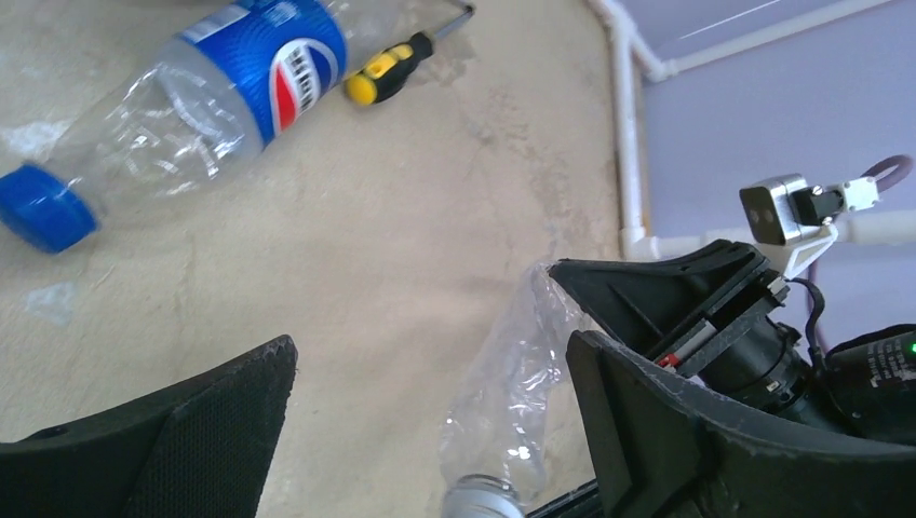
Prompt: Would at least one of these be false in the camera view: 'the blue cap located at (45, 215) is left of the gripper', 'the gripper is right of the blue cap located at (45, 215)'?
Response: no

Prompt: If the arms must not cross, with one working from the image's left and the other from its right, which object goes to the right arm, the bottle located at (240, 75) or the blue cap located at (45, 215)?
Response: the bottle

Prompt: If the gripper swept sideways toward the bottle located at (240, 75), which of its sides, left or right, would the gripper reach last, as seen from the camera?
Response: left

